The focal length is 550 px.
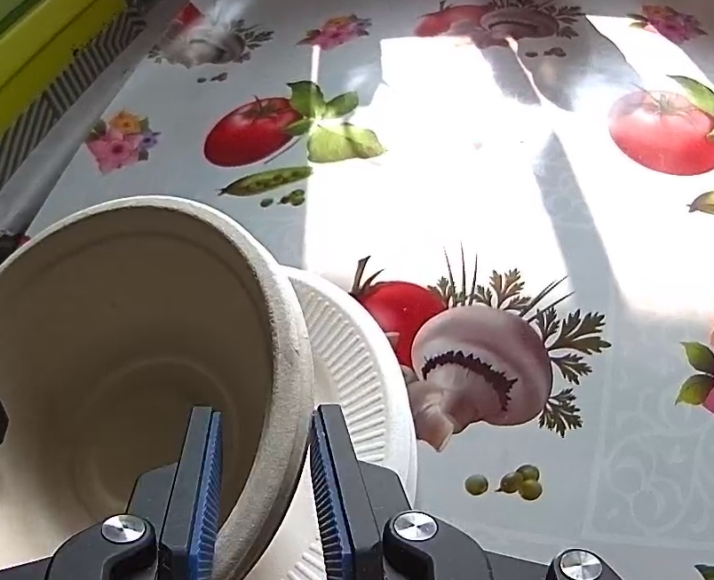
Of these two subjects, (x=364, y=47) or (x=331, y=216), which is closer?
(x=331, y=216)

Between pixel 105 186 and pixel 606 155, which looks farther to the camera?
pixel 105 186

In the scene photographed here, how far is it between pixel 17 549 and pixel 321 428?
0.355 ft

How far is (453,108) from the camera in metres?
0.291

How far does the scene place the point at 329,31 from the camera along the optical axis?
1.275ft

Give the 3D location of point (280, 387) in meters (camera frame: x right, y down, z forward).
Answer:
(-0.016, 0.020, 0.112)

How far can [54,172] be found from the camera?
41.0cm

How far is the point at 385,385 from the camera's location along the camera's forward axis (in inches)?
6.86

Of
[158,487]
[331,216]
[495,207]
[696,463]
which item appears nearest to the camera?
[158,487]

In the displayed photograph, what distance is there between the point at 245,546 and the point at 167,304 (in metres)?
0.090

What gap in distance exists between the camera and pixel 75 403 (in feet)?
0.562

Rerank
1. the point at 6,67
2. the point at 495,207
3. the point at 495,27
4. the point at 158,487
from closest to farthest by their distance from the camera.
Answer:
the point at 158,487
the point at 495,207
the point at 495,27
the point at 6,67

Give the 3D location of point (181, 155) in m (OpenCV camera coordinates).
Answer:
(-0.114, -0.089, 0.339)

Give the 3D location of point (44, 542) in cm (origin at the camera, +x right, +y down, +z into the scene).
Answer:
(-9.5, 8.2, 13.9)

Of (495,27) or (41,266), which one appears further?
(495,27)

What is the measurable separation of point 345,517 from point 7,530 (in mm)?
121

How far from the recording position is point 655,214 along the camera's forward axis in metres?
0.216

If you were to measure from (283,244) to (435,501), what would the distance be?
143 millimetres

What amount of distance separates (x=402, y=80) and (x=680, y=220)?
0.187 meters

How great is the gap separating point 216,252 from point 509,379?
0.373 ft

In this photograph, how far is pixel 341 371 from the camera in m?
0.188

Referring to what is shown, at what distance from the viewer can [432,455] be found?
0.184 m

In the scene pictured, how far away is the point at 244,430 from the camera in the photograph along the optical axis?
0.154 m
